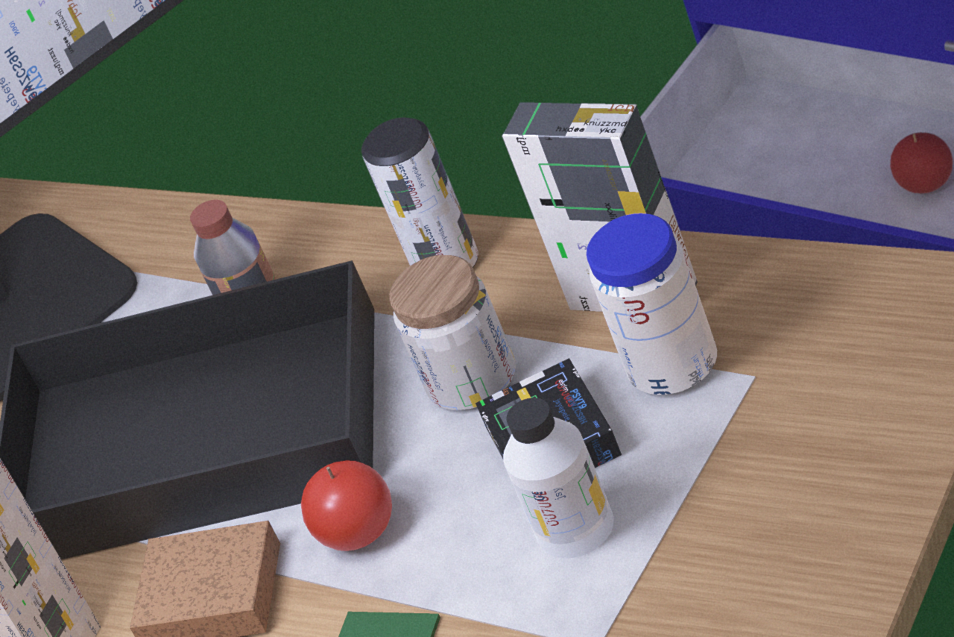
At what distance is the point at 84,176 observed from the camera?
12.597 feet

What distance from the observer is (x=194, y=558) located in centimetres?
204.9

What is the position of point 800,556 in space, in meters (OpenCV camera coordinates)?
(0.216, 0.158, 1.916)

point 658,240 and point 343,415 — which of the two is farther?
point 343,415

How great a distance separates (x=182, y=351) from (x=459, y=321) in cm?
29.1

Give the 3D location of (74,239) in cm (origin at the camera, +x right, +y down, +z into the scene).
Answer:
(-33.4, -6.5, 239.3)

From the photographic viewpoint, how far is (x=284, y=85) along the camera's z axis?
385.1 cm

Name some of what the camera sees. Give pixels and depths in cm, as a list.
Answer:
- box (207, 582): 202.7 cm

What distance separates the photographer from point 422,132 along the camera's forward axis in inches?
84.62

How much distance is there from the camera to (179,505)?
2.095 meters

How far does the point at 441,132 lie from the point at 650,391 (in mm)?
1649

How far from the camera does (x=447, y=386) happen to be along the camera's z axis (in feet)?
6.865

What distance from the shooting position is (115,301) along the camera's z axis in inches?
91.29

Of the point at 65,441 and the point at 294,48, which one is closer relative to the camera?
the point at 65,441

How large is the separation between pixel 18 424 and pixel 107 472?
8.6cm

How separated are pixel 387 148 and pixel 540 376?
215 millimetres

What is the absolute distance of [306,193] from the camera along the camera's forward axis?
366.6cm

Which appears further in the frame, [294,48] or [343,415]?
[294,48]
